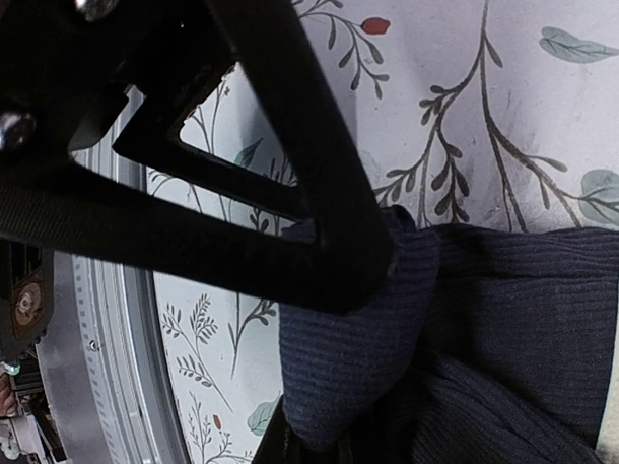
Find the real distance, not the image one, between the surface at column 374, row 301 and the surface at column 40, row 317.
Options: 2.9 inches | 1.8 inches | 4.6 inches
4.6 inches
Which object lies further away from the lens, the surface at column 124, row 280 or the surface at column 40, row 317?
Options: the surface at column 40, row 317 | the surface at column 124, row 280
the surface at column 124, row 280
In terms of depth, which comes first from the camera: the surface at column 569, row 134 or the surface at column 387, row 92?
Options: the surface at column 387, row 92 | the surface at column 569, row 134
the surface at column 569, row 134
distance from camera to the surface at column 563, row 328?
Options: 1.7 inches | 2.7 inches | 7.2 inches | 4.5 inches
2.7 inches
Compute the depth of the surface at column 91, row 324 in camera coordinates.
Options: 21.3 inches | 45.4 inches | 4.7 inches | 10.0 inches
10.0 inches
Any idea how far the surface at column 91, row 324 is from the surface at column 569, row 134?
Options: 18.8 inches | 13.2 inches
13.2 inches
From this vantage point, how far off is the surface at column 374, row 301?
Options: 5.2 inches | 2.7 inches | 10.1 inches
2.7 inches
